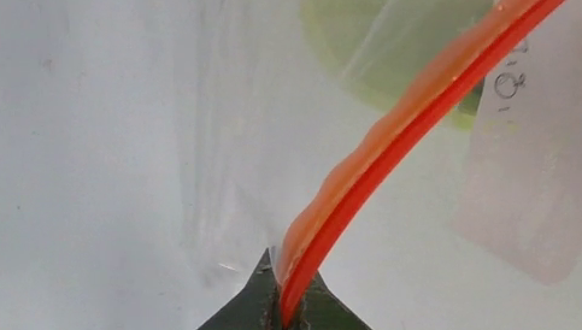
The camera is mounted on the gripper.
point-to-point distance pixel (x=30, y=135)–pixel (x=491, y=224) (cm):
31
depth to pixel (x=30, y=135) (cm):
35
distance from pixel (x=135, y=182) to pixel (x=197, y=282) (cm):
8
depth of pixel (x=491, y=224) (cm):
33
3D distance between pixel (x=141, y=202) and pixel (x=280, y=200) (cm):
9
